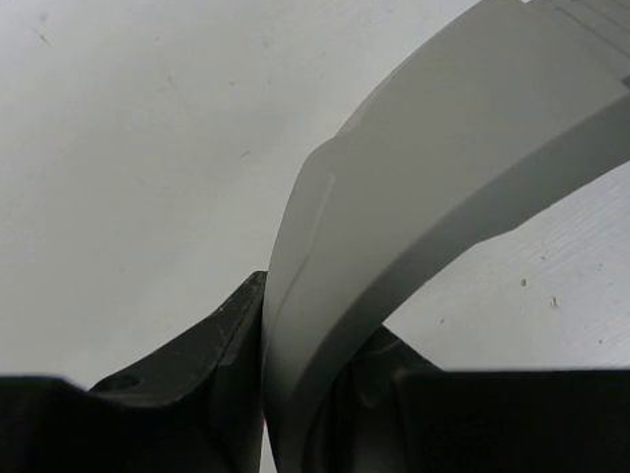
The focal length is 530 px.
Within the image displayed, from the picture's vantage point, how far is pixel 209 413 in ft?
0.253

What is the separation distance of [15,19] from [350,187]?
53.7 centimetres

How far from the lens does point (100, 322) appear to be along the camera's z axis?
0.469 metres

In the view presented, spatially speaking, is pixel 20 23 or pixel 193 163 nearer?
pixel 193 163

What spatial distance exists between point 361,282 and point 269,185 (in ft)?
1.234

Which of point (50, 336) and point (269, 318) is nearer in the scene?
point (269, 318)

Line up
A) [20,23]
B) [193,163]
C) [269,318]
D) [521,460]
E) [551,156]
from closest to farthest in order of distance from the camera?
[521,460] < [551,156] < [269,318] < [193,163] < [20,23]

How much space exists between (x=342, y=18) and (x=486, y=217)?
1.378ft

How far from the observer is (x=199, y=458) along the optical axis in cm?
7.2

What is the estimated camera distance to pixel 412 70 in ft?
0.310

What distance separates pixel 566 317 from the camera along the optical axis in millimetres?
406

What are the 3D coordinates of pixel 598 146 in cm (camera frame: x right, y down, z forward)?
(3.7, -1.2, 6.7)

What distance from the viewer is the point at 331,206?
9.4 centimetres

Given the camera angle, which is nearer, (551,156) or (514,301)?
(551,156)

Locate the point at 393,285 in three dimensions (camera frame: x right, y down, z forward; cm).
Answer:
(1.2, 0.7, 7.8)

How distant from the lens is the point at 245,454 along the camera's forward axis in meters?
0.112

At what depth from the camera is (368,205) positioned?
86 mm

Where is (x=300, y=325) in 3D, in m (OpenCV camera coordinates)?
(-0.002, 0.015, 0.092)

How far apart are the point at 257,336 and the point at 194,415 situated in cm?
5.0

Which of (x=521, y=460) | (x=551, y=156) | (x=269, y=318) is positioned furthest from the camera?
(x=269, y=318)

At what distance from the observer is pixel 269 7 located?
0.459 m

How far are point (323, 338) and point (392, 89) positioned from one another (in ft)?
0.152

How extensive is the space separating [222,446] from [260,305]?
41 mm
